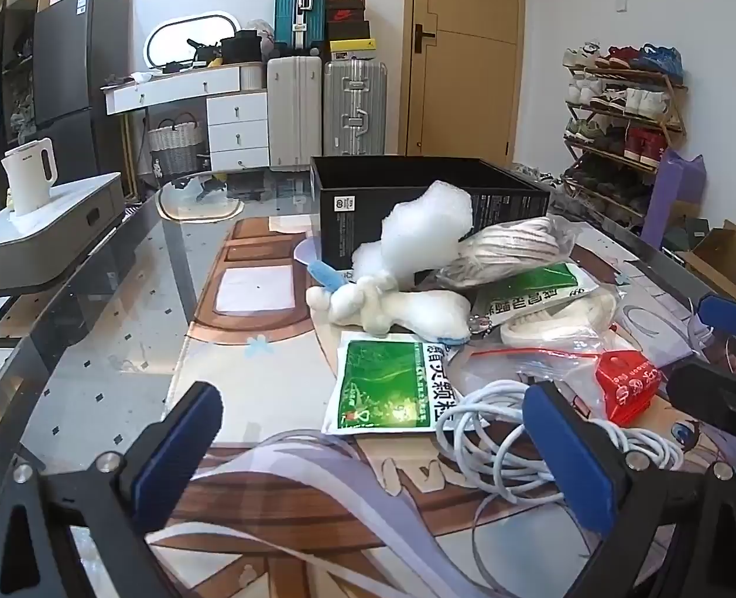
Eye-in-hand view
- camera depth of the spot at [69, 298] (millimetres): 238
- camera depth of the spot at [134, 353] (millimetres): 191
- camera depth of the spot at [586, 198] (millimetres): 1646
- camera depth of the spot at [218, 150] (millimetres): 1775
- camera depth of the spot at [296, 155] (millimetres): 1859
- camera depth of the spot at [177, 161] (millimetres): 1780
